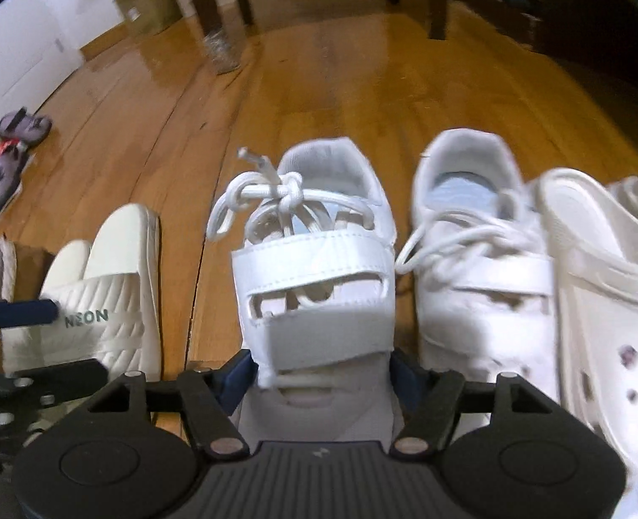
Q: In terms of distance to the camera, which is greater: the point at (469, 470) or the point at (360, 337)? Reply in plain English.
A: Of the two, the point at (469, 470) and the point at (360, 337), the farther is the point at (360, 337).
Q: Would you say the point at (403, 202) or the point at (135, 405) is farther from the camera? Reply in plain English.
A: From the camera's viewpoint, the farther of the point at (403, 202) and the point at (135, 405) is the point at (403, 202).
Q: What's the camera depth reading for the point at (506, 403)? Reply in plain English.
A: The camera is separated from the point at (506, 403) by 6.4cm.
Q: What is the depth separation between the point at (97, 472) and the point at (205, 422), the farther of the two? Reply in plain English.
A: In this image, the point at (205, 422) is behind the point at (97, 472) by roughly 2.5cm.
